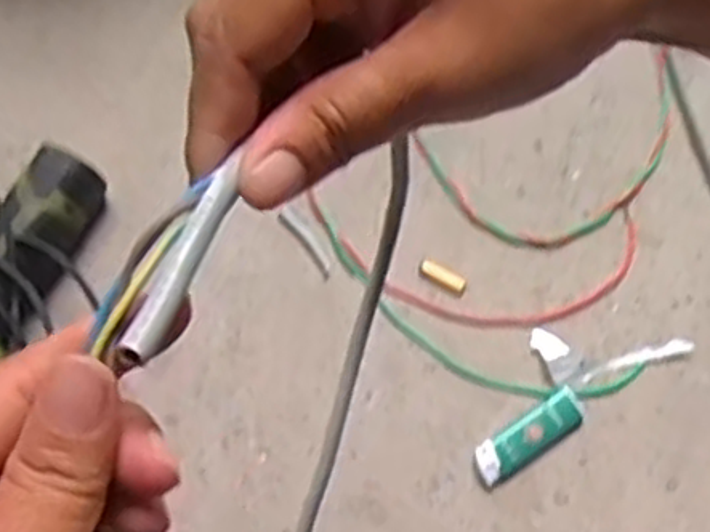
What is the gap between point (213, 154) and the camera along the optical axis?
0.248 meters

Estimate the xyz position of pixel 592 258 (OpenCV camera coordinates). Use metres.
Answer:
(0.164, -0.005, 0.678)

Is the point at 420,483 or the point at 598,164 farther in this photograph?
the point at 598,164

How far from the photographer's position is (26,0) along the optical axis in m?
0.761

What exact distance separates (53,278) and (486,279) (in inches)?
11.36

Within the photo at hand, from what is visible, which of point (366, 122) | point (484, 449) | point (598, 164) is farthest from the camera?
point (598, 164)

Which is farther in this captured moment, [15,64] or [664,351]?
[15,64]

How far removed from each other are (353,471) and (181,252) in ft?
1.387

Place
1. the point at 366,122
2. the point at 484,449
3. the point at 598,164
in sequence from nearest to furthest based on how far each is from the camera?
the point at 366,122
the point at 484,449
the point at 598,164

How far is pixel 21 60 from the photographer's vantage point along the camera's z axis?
74.0cm

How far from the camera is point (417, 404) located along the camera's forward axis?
64.6cm

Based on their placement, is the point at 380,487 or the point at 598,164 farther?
the point at 598,164

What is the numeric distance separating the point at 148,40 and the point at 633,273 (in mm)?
398

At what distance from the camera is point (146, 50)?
2.446 ft

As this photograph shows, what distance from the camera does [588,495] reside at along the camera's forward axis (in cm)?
62.5

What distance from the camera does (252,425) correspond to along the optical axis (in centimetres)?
64.6

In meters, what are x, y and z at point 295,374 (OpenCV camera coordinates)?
(-0.039, 0.071, 0.650)

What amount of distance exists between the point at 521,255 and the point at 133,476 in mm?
486

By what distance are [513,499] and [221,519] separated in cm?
18.5

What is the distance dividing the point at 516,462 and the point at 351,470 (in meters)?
0.106

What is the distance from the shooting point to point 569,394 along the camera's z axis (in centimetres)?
63.9

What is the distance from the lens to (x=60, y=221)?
25.65 inches

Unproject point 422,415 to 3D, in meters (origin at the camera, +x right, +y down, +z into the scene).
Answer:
(0.044, 0.098, 0.643)
